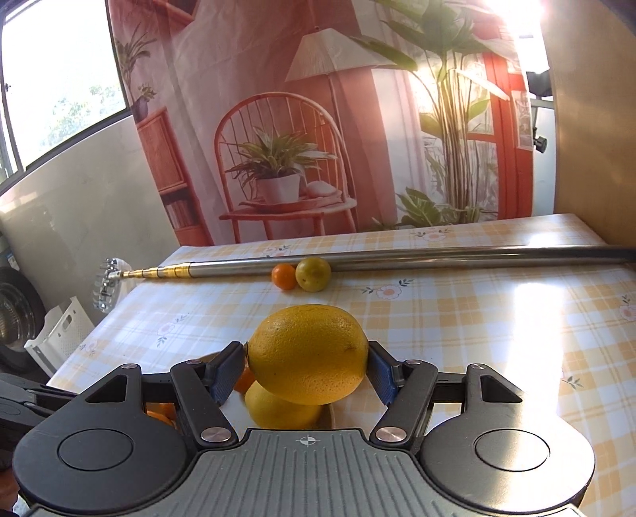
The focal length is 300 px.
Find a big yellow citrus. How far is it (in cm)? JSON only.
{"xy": [308, 354], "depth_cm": 12.0}
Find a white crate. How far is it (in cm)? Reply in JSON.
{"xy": [60, 338], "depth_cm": 86.4}
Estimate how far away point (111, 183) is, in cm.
110.3
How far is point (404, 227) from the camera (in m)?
0.789
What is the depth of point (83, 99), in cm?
99.8
